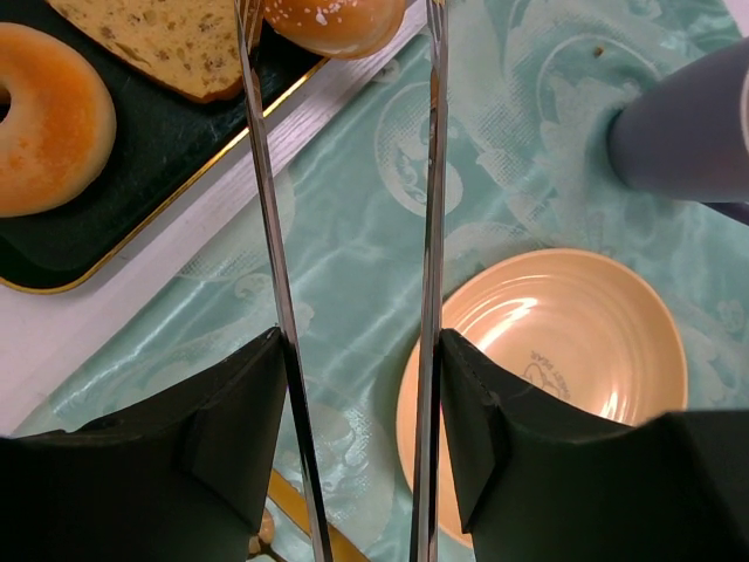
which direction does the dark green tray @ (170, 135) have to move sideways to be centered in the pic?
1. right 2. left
1
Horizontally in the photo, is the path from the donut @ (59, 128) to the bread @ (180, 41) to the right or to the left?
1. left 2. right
2
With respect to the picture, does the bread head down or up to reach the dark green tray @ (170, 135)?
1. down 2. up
1
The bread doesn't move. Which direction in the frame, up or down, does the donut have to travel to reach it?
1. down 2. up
2
